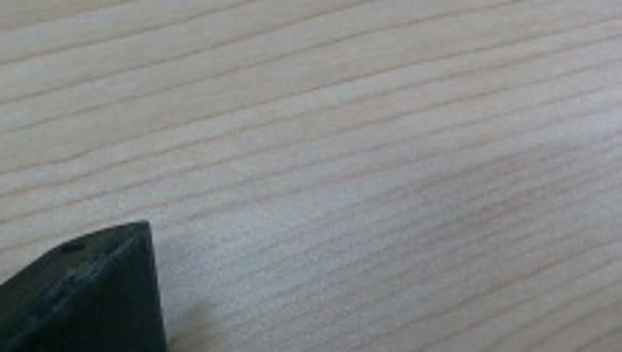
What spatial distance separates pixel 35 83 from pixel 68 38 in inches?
0.48

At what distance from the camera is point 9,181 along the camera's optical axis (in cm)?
12.1

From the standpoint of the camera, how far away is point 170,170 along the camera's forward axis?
0.389ft

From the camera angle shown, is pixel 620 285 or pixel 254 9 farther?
pixel 254 9

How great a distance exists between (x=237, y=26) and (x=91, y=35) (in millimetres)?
30

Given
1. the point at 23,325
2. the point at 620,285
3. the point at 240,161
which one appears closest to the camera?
the point at 23,325

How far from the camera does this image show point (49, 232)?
0.377 feet

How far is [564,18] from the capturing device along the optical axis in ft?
0.42

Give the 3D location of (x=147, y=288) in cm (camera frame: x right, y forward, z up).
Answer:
(-2.1, 8.5, -1.5)

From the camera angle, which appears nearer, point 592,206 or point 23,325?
point 23,325

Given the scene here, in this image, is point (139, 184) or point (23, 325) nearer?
point (23, 325)

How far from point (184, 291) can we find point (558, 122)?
0.08 m

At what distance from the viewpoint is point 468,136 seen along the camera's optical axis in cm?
11.5

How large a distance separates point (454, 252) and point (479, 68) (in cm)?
4.1

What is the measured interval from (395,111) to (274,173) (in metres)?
0.03

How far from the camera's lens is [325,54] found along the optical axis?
0.13m

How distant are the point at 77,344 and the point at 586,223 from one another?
8.2 centimetres

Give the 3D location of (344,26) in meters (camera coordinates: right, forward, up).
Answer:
(0.008, 0.131, 0.031)

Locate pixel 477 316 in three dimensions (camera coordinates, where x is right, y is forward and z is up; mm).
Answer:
(28, 98, -23)

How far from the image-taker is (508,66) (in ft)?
0.40

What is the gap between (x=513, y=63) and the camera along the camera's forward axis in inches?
4.82

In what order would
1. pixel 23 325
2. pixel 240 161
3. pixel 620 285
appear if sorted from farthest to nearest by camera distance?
pixel 240 161, pixel 620 285, pixel 23 325

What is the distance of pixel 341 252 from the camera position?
0.11m
